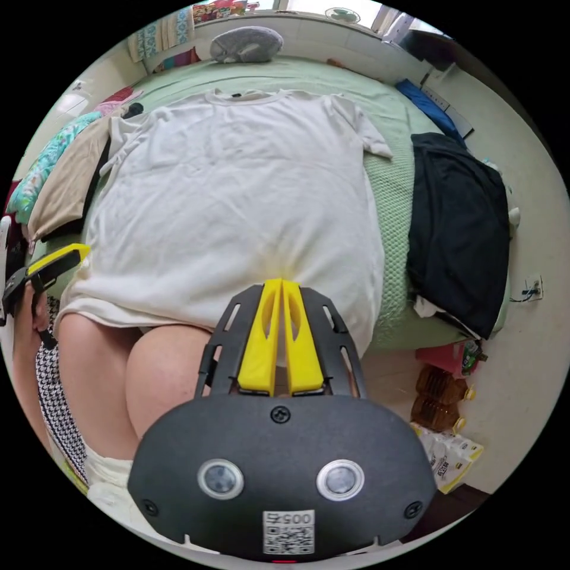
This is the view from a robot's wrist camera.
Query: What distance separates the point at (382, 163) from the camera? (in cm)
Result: about 19.9 centimeters
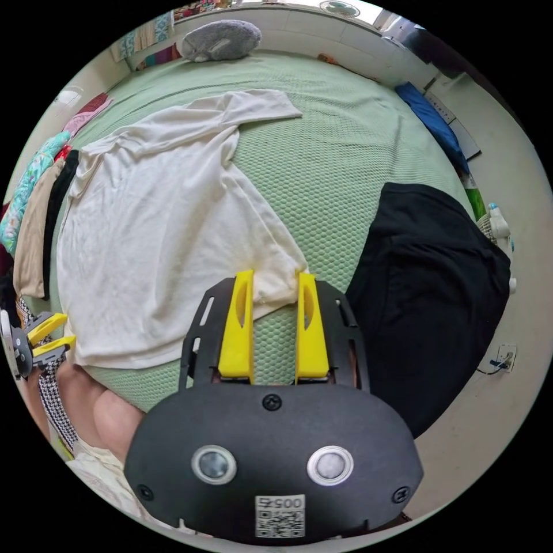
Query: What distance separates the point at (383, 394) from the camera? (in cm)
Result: about 11.9 centimeters
